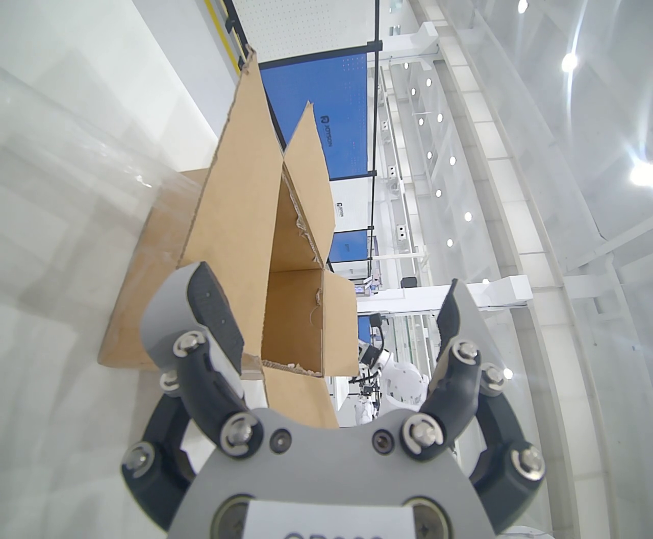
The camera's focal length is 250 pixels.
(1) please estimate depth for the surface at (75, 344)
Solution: 0.6 ft.
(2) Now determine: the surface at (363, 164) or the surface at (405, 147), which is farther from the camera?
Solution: The surface at (405, 147).
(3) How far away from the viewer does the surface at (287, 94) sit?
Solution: 7.4 ft.
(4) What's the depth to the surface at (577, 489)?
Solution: 12.8 ft.
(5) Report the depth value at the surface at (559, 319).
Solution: 16.2 ft.
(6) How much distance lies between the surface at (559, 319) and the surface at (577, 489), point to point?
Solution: 10.7 ft.
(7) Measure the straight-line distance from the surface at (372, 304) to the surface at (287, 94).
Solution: 17.2 ft.
